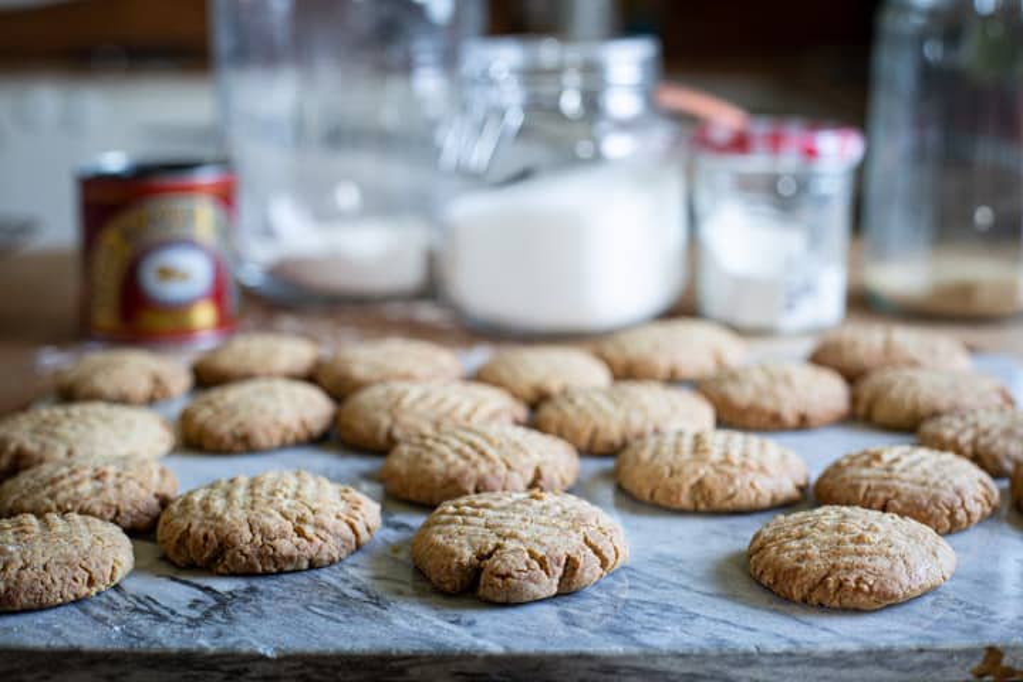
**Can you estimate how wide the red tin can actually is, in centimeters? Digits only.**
8.4

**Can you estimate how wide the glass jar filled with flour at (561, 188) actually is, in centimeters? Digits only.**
11.0

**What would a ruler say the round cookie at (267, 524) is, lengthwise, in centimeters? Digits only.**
7.7

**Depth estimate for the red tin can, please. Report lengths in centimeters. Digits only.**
87.0

